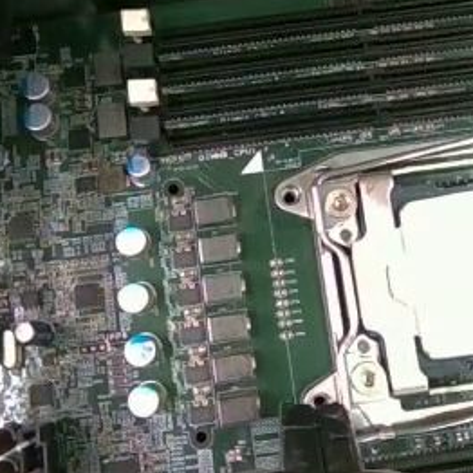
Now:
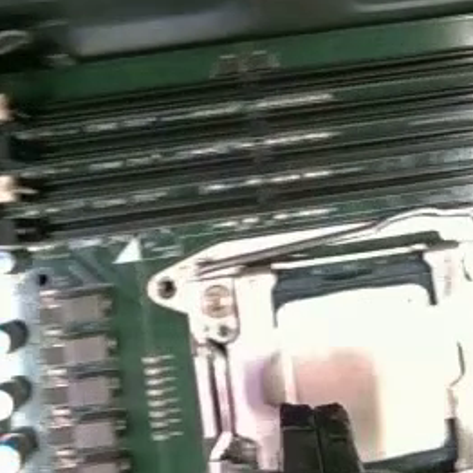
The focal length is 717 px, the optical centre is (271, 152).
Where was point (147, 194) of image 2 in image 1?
[269, 111]
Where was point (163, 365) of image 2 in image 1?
[286, 268]
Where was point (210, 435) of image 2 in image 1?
[337, 332]
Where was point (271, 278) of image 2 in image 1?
[390, 183]
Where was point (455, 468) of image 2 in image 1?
out of view
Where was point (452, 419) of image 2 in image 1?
out of view
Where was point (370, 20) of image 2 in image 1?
out of view
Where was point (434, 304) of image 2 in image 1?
out of view
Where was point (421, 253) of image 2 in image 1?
out of view
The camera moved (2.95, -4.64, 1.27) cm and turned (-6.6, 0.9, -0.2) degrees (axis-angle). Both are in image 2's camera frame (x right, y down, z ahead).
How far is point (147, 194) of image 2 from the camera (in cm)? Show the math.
In image 1: (269, 111)
Lens distortion: small
With the camera's turn undone = (269, 111) rotated by (6.6, -0.9, 0.2) degrees = (258, 27)
Parallax in y = 27 - 194 = -167 px
Pixels from centre = 27 - 152 = -125 px
Depth = (focal length * move down - pixels from centre * move ahead) / parallax = (717 * (-4.64) - (-125) * 1.27) / (-167) = (-3326.88 - (-158.75)) / (-167) = -3168.13 / (-167) = 19.0 cm
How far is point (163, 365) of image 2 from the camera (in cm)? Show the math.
In image 1: (286, 268)
Lens distortion: small
With the camera's turn undone = (286, 268) rotated by (6.6, -0.9, 0.2) degrees = (274, 184)
Parallax in y = 184 - 365 = -181 px
Pixels from centre = 184 - 152 = 32 px
Depth = (focal length * move down - pixels from centre * move ahead) / parallax = (717 * (-4.64) - 32 * 1.27) / (-181) = (-3326.88 - 40.64) / (-181) = -3367.52 / (-181) = 18.6 cm
